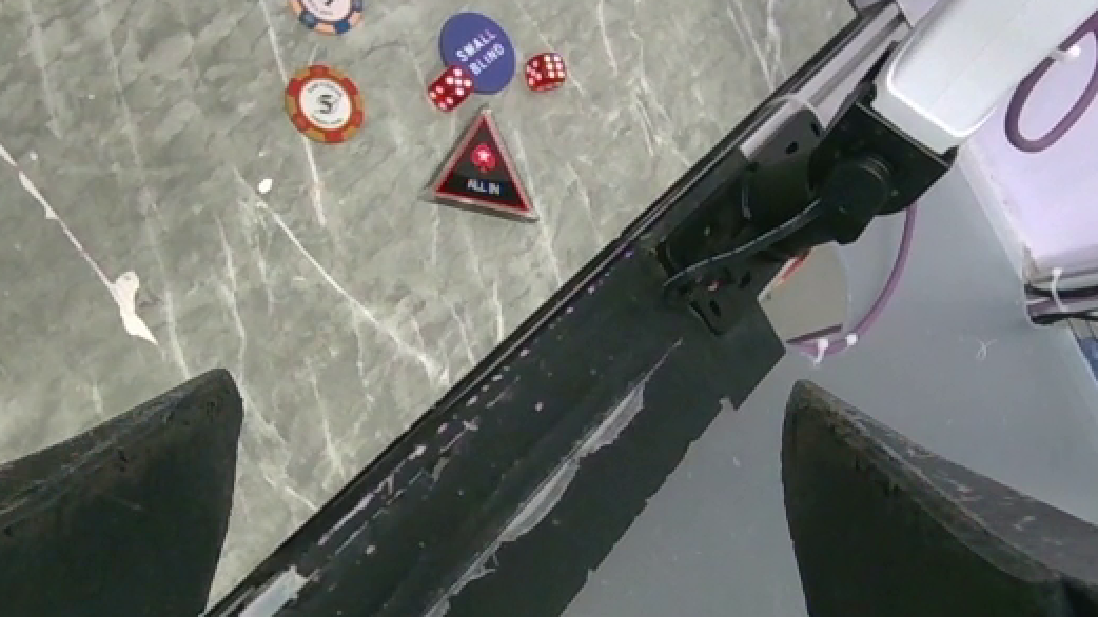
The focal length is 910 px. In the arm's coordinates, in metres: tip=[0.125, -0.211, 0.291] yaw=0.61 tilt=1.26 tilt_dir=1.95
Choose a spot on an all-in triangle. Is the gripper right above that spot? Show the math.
All-in triangle: pixel (479, 184)
Spot straight below the gripper: (134, 489)
Error right in the picture: about 0.149 m
Error up in the picture: about 0.168 m
Picture right, in the arm's axes = (cos(yaw), sin(yaw)) = (cos(0.61), sin(0.61)) = (0.820, 0.573)
Picture up, in the arm's axes = (-sin(yaw), cos(yaw)) = (-0.573, 0.820)
Move = error right * picture right + error up * picture up = 0.149 * (0.820, 0.573) + 0.168 * (-0.573, 0.820) = (0.026, 0.223) m
Target = tip + move = (0.125, -0.211) + (0.026, 0.223) = (0.151, 0.012) m
Distance to move = sqrt(0.026^2 + 0.223^2) = 0.225 m
Lined up (within 0.02 m)? 0.225 >= 0.02, so no
